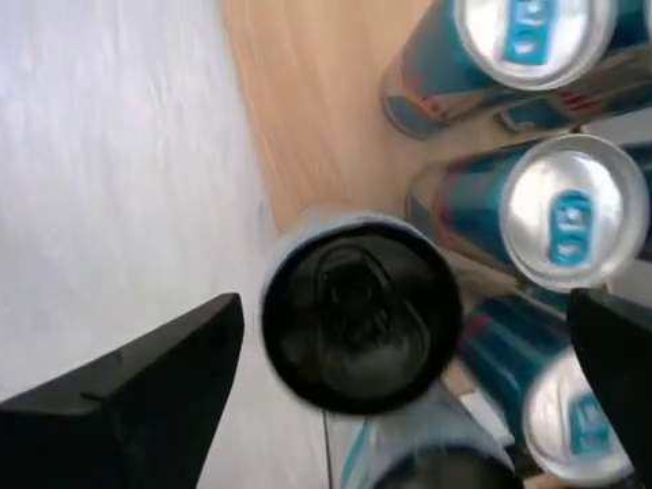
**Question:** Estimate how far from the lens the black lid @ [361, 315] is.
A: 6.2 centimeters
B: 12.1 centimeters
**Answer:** B

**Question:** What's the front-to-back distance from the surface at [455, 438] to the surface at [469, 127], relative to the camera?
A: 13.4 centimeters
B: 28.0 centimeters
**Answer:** A

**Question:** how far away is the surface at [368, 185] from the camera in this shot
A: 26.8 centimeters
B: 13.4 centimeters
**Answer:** A

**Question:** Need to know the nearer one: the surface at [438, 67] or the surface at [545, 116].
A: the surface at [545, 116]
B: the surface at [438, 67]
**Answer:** B

